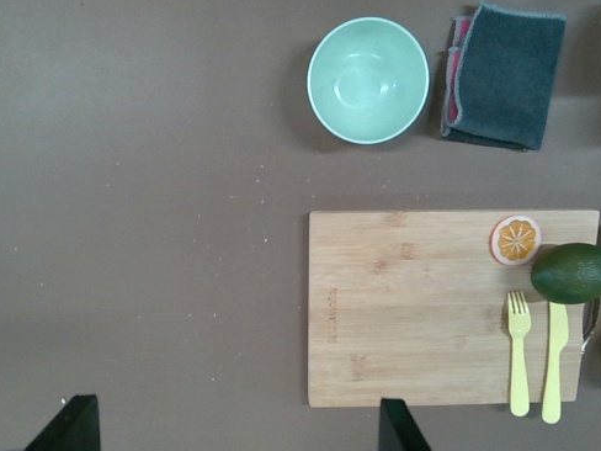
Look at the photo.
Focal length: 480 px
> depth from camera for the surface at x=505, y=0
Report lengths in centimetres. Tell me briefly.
Close to 51.9 cm.
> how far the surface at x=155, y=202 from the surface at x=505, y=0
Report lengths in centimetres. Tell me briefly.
43.6 cm
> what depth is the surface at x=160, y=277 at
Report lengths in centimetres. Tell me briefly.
Estimated at 54.7 cm.
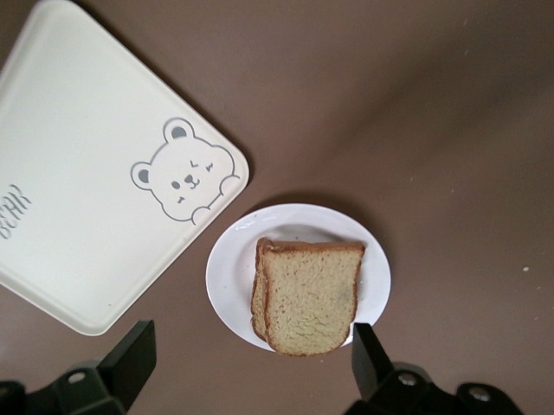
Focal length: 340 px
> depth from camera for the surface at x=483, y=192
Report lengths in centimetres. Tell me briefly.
Close to 37.8 cm.
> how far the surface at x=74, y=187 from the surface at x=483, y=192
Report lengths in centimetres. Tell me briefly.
48.6 cm
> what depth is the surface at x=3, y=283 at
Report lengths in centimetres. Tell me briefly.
Estimated at 46.9 cm.
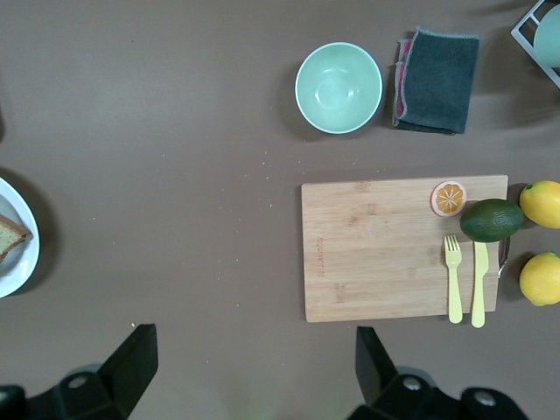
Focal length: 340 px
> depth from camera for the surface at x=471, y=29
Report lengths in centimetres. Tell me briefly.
Close to 49.7 cm.
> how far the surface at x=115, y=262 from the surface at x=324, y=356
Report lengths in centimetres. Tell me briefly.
39.8 cm
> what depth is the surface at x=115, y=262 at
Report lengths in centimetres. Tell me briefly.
Estimated at 56.5 cm.
